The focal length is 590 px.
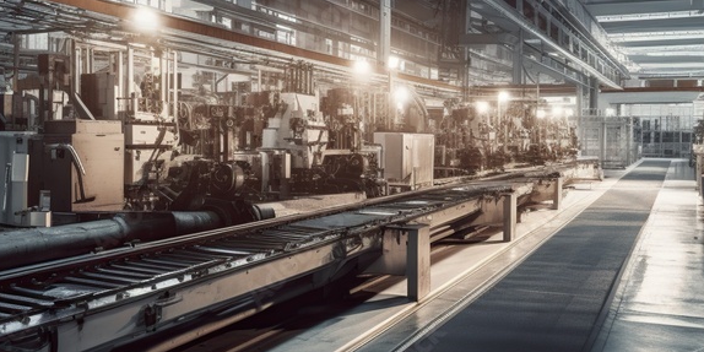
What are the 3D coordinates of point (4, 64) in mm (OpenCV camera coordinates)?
(-6775, -2252, 12657)

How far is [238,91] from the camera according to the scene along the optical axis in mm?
12772

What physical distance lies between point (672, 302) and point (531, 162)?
13139 mm

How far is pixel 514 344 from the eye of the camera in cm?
439

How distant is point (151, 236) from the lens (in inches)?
228

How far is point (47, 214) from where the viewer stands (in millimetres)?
7393

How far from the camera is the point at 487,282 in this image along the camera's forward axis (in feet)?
20.7

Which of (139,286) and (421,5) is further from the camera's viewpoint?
(421,5)

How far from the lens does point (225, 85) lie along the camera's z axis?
16768mm

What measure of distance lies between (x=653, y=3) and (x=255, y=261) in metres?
18.8

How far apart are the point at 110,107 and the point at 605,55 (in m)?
22.3

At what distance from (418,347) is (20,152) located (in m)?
5.83

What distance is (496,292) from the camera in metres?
5.89

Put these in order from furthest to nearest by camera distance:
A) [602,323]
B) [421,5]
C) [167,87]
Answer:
[421,5]
[167,87]
[602,323]

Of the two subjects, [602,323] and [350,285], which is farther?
[350,285]

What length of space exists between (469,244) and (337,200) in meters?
2.21

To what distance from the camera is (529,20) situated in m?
16.6

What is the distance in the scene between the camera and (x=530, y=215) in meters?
11.7

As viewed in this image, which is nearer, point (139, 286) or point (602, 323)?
point (139, 286)

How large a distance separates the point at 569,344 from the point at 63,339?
325 cm

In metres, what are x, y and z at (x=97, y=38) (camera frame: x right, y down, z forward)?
(-3.62, -2.01, 9.04)

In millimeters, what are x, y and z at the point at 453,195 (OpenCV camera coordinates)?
(1532, 289, 8789)

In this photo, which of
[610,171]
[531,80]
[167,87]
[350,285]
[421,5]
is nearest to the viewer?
[350,285]
